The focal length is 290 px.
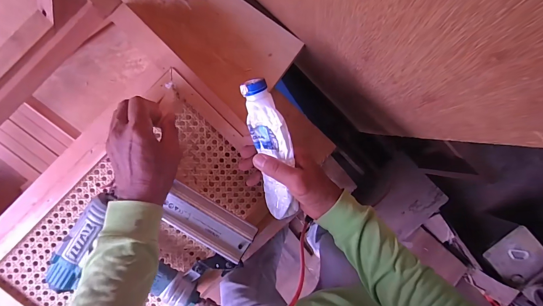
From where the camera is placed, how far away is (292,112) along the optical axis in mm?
536

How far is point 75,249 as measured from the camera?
15.79 inches

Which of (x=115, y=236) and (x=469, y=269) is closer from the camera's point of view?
(x=115, y=236)

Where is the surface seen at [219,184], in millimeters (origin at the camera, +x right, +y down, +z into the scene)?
(-84, 51, 465)

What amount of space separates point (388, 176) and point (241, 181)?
116.8 centimetres

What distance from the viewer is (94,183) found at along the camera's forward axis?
0.45 meters

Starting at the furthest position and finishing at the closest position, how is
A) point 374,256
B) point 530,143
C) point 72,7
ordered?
point 72,7, point 374,256, point 530,143

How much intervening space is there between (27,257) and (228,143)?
1.190 feet

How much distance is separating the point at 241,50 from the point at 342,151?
83.6 cm

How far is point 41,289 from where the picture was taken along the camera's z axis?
1.506 feet

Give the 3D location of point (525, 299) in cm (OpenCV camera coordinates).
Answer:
(122.6, 70.3, 137.8)

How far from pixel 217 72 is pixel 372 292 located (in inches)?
16.96

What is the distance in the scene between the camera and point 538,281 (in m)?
1.38

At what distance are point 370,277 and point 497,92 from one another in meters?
0.27

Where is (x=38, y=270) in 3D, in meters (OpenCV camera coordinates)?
(-0.370, 0.186, 0.454)

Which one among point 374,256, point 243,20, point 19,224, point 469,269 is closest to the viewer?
point 374,256

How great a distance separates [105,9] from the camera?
1.408ft

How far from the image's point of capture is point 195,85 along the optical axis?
0.44 m

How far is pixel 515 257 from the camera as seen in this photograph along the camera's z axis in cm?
143.9

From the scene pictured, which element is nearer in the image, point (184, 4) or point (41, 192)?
point (41, 192)

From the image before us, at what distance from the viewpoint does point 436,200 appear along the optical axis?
1358 millimetres

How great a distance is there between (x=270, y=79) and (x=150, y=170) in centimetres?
28.0

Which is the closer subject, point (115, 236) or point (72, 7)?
point (115, 236)
